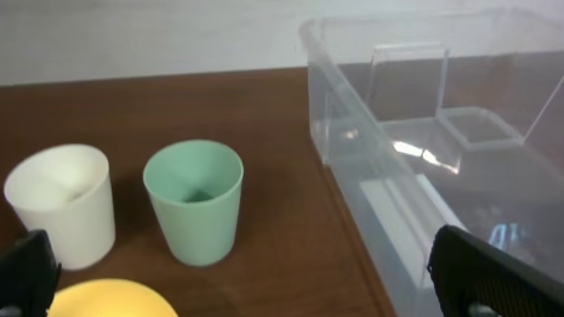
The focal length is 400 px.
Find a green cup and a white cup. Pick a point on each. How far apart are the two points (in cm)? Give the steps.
Green cup: at (193, 171), depth: about 35.3 cm
White cup: at (58, 184), depth: about 34.9 cm
Offset across the image: about 12.0 cm
Depth offset = 35.3 - 34.9 = 0.4 cm
Straight-line distance = sqrt(offset across the image^2 + depth offset^2) = sqrt(12.0^2 + 0.4^2) = 12.0 cm
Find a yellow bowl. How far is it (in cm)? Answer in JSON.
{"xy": [104, 303], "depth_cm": 27.0}
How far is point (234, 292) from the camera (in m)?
0.312
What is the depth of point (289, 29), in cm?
62.9
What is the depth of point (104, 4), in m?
0.583
